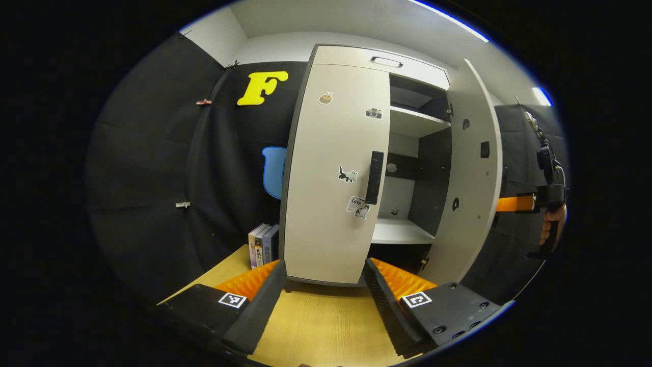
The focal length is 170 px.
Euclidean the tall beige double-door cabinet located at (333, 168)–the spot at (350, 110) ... 19.0 cm
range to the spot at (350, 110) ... 40.4 cm
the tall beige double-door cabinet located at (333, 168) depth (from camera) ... 42.3 cm
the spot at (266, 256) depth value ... 54.3 cm
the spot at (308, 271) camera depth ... 46.7 cm
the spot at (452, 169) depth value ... 40.7 cm
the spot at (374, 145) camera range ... 41.2 cm
